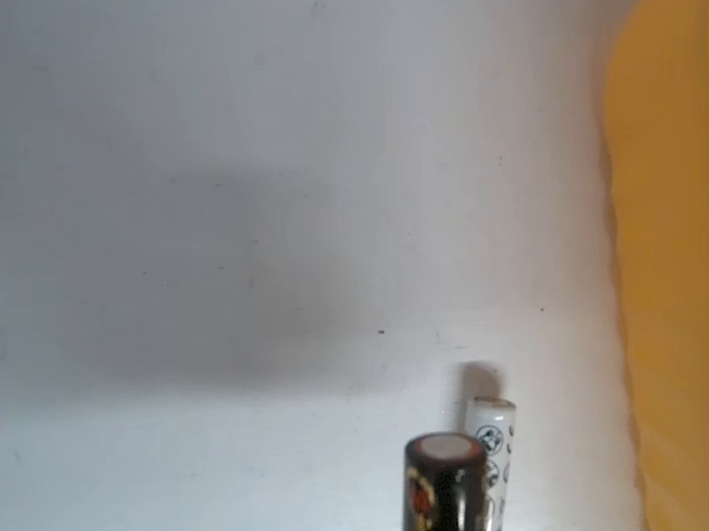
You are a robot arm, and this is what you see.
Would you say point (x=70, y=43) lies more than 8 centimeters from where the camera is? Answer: Yep
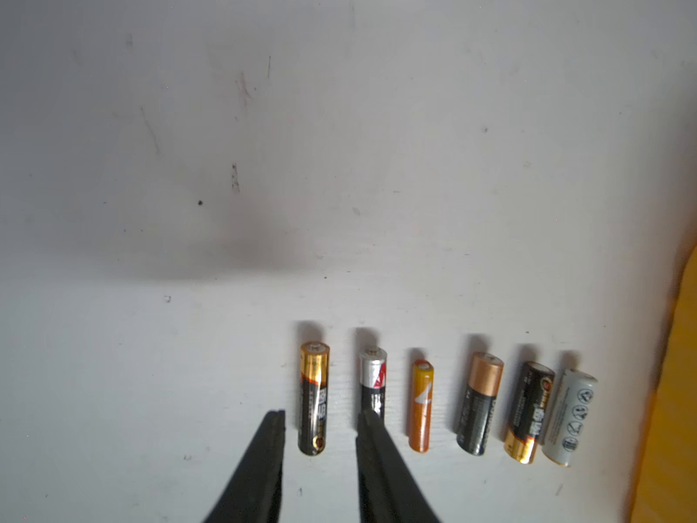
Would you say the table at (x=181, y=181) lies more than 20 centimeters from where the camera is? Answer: Nope
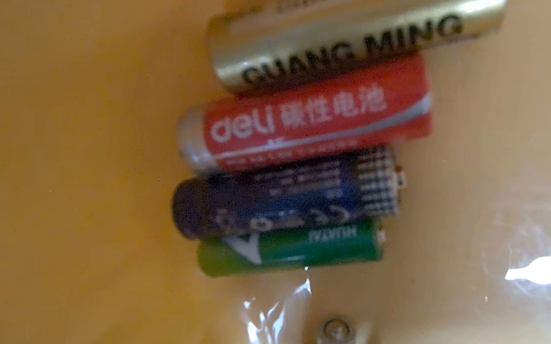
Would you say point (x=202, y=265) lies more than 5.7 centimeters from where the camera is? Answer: Yep
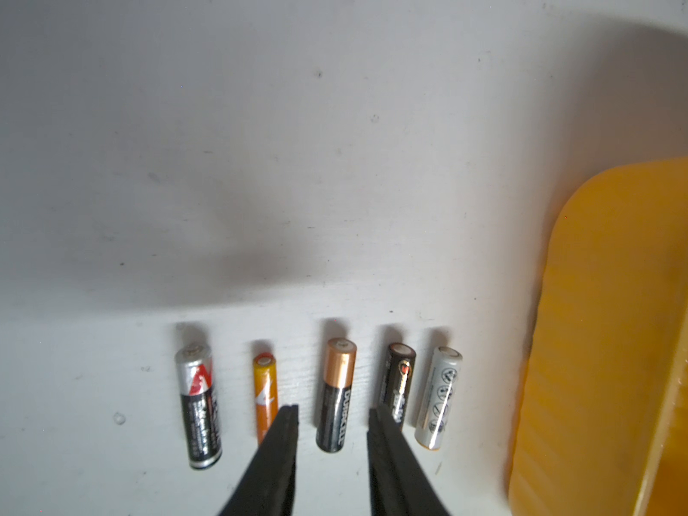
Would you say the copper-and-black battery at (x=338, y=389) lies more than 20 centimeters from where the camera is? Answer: Nope
